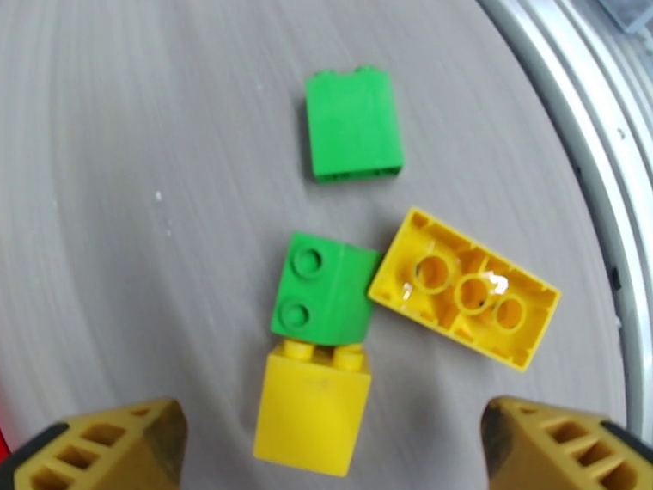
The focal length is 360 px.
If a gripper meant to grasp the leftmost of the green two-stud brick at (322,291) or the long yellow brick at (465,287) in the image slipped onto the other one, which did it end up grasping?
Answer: The long yellow brick
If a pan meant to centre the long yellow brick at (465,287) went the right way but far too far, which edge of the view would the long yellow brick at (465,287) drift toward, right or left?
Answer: Left
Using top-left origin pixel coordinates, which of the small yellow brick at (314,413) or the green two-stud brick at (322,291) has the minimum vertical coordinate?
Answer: The green two-stud brick
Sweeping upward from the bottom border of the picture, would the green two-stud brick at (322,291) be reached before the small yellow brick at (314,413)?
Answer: No
